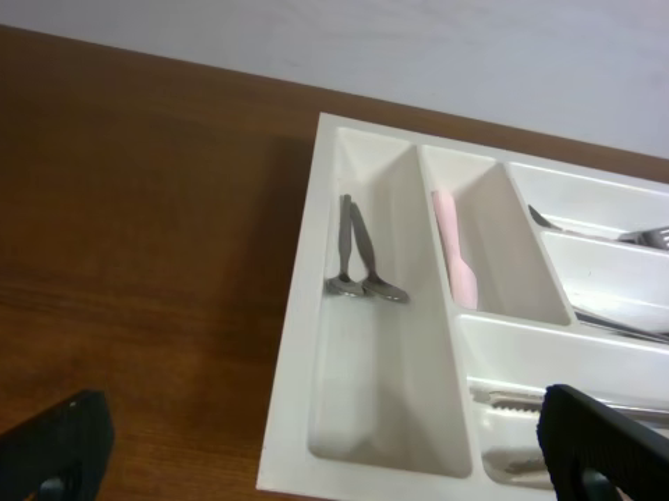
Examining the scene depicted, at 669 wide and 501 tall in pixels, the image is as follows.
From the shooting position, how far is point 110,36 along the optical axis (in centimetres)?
55.8

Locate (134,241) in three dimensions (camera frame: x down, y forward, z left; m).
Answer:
(-0.006, 0.322, 0.143)

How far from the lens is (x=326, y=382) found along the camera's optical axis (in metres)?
0.27

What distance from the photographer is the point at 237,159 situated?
0.43 metres

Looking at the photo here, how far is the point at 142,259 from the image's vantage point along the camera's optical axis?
311mm

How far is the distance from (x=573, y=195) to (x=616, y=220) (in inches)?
2.31

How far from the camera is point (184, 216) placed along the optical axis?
0.35 metres

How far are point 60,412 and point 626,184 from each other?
495mm

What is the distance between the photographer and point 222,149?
17.11 inches

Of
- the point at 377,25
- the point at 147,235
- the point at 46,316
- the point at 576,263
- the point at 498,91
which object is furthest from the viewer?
the point at 498,91

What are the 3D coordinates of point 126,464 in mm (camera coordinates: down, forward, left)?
(102, 213, 99)

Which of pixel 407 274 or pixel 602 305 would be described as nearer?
pixel 407 274

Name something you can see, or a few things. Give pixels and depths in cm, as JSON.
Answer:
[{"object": "container", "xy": [287, 363], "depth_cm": 21.2}]

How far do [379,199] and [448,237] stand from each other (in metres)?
0.07

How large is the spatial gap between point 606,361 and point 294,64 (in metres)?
0.48

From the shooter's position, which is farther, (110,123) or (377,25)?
(377,25)

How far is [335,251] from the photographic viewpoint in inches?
13.86

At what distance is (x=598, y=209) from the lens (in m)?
0.45
